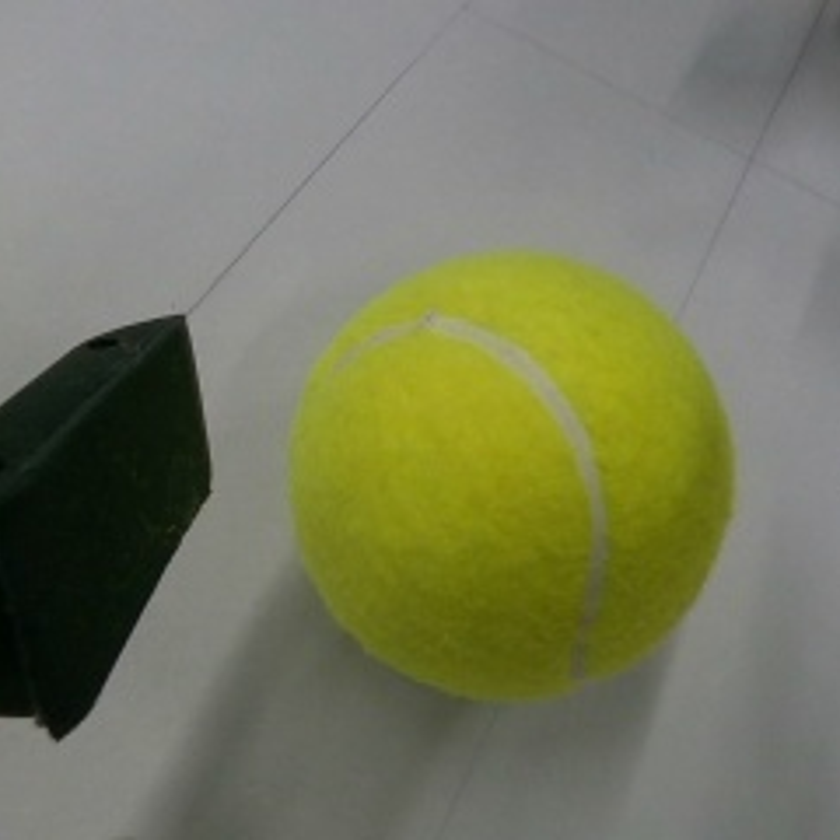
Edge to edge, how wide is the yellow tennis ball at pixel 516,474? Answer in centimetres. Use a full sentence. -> The yellow tennis ball at pixel 516,474 measures 5.9cm across.
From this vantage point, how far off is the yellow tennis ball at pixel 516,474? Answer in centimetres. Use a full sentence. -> The yellow tennis ball at pixel 516,474 has a depth from the camera of 8.6cm.
